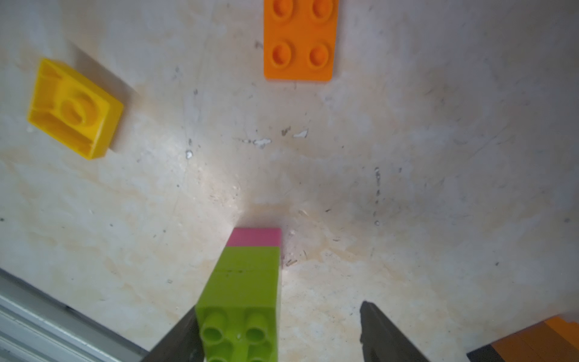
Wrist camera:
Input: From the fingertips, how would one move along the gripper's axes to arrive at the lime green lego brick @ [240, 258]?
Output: Left by 2 centimetres, up by 1 centimetre and forward by 1 centimetre
